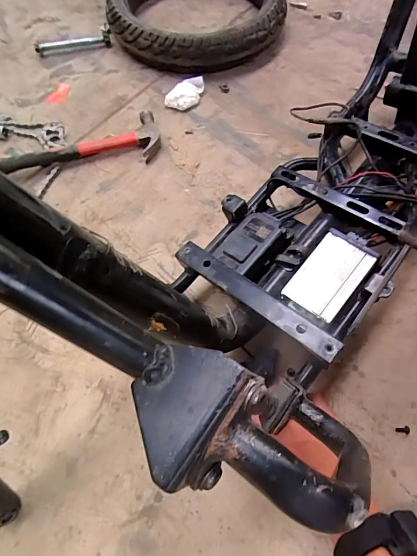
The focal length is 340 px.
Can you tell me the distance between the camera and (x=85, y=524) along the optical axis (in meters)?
0.389

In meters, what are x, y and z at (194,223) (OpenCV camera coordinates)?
(-0.019, -0.085, 0.554)

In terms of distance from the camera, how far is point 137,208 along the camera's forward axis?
57.9 centimetres

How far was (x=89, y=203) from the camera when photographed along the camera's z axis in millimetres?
584

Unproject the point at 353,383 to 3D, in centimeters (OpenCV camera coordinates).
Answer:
(19.2, 14.1, 42.3)

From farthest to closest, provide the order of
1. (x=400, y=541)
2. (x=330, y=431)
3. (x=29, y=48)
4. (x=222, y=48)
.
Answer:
(x=29, y=48) > (x=222, y=48) > (x=400, y=541) > (x=330, y=431)

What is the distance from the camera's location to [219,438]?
0.412ft

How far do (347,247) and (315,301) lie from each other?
0.263 feet

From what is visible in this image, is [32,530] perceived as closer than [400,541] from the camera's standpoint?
No

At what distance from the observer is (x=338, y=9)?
84.3 centimetres

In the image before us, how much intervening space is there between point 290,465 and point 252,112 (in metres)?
0.669

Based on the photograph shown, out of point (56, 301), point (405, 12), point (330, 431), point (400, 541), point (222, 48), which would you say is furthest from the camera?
point (222, 48)

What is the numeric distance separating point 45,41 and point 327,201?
28.09 inches

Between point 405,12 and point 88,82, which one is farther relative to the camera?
point 88,82

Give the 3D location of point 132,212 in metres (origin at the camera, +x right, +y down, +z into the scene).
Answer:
(-0.120, -0.105, 0.575)

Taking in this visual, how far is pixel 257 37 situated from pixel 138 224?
0.463 m

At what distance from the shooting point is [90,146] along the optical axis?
0.615 meters

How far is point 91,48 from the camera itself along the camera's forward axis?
0.775 m

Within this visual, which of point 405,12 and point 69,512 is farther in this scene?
point 405,12

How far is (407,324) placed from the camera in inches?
17.89

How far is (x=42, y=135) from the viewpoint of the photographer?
0.649 m

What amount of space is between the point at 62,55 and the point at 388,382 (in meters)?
0.873

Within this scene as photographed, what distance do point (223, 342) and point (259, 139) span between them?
17.51 inches
